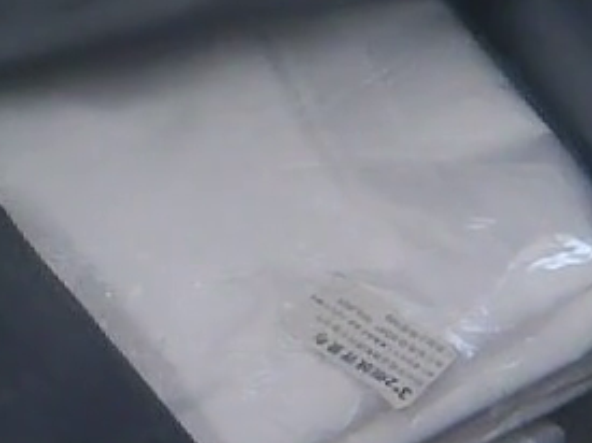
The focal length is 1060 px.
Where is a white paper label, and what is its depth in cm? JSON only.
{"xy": [347, 321], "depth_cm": 33.4}
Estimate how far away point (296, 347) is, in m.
0.330
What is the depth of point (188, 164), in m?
0.359
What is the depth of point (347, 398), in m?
0.322
